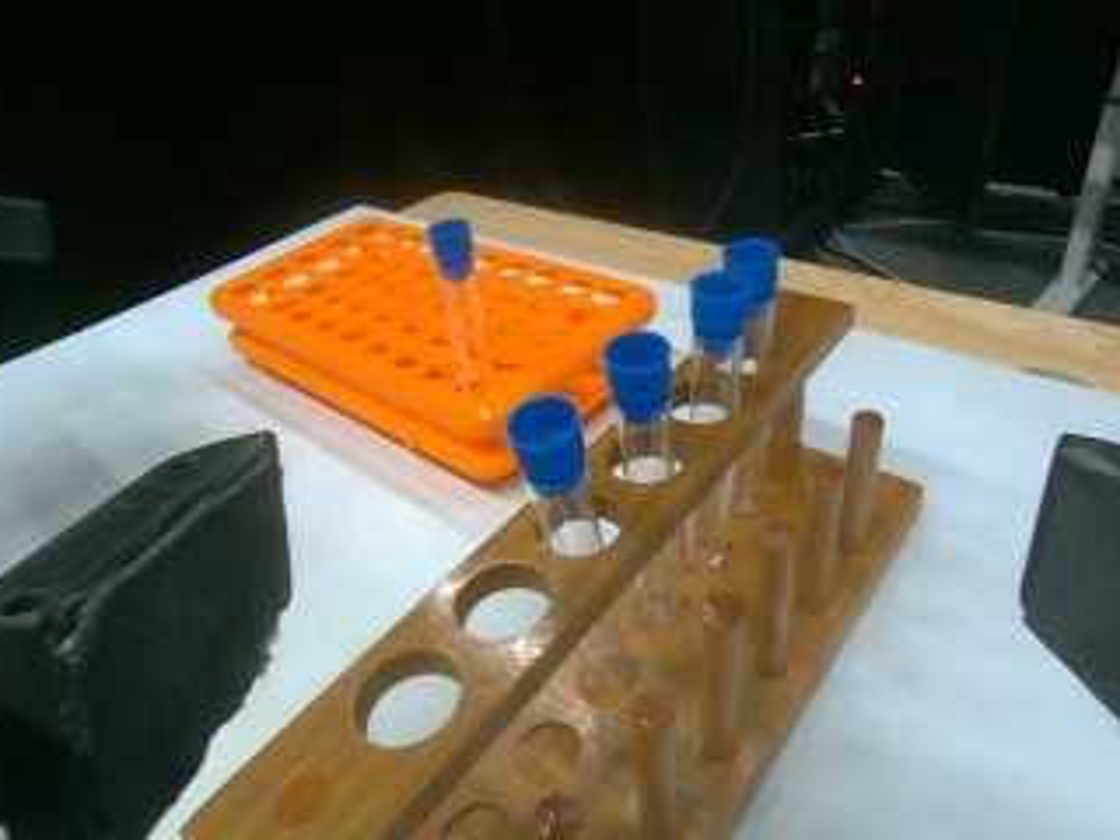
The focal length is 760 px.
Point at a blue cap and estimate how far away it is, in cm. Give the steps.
Position in the image: (635, 355)
Edges: (638, 330), (638, 421)
Span in the image = 421 − 330 = 91 px
Actual span ≈ 2.2 cm
Depth = focal length × actual span ÷ span in the image = 760 × 2.2 ÷ 91 = 18.4 cm
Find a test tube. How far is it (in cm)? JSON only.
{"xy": [449, 239], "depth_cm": 27.7}
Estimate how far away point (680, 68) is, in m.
1.512
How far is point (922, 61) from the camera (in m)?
1.761
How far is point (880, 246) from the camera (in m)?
1.864
